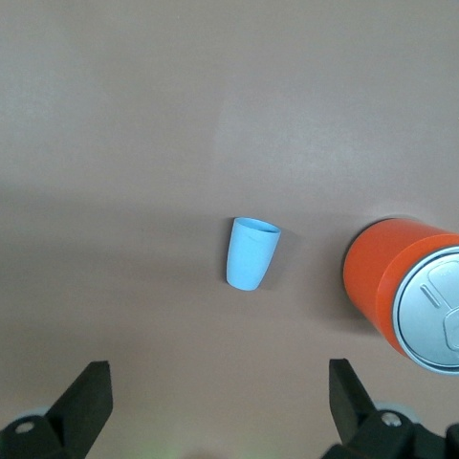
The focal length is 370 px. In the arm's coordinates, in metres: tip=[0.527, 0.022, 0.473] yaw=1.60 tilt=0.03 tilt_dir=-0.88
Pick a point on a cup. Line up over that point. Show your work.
Cup: at (254, 238)
Spot straight below the gripper: (242, 232)
Error right in the picture ≈ 0.019 m
Error up in the picture ≈ -0.009 m
Picture right, in the arm's axes = (cos(yaw), sin(yaw)) = (cos(1.60), sin(1.60)) = (-0.029, 1.000)
Picture up, in the arm's axes = (-sin(yaw), cos(yaw)) = (-1.000, -0.029)
Move = error right × picture right + error up × picture up = 0.019 × (-0.029, 1.000) + (-0.009) × (-1.000, -0.029) = (0.008, 0.019) m
Goal = tip + move = (0.527, 0.022) + (0.008, 0.019) = (0.535, 0.041) m
Length of the move = √(0.008² + 0.019²) = 0.021 m
Already lined up (within 0.02 m)? 0.021 ≥ 0.02, so no
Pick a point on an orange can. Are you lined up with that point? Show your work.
Orange can: at (446, 298)
Spot straight below the gripper: (242, 232)
Error right in the picture ≈ 0.245 m
Error up in the picture ≈ -0.062 m
Picture right, in the arm's axes = (cos(yaw), sin(yaw)) = (cos(1.60), sin(1.60)) = (-0.029, 1.000)
Picture up, in the arm's axes = (-sin(yaw), cos(yaw)) = (-1.000, -0.029)
Move = error right × picture right + error up × picture up = 0.245 × (-0.029, 1.000) + (-0.062) × (-1.000, -0.029) = (0.055, 0.247) m
Goal = tip + move = (0.527, 0.022) + (0.055, 0.247) = (0.582, 0.269) m
Length of the move = √(0.055² + 0.247²) = 0.253 m
Lined up (within 0.02 m)? 0.253 ≥ 0.02, so no
